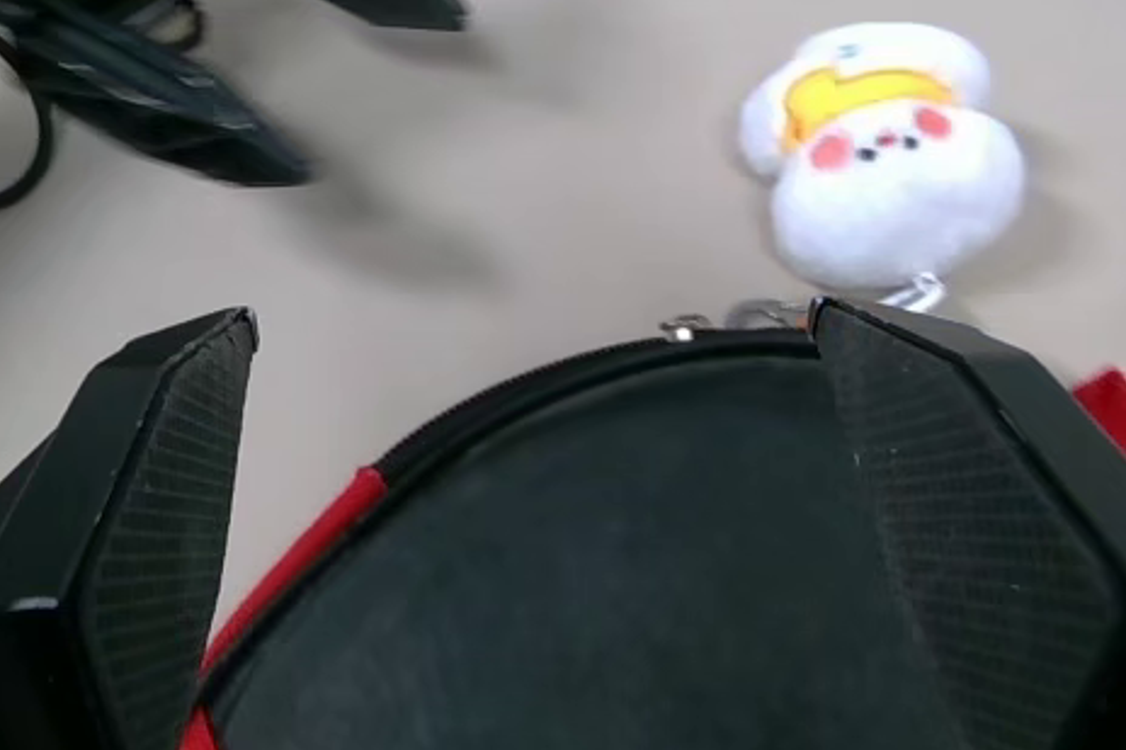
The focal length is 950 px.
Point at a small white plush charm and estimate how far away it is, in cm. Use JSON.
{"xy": [879, 146], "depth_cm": 21.7}
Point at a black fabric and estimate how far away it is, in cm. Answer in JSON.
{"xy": [627, 620], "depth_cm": 18.1}
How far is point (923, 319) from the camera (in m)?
0.092
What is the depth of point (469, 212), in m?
0.256
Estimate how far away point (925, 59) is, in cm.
23.4
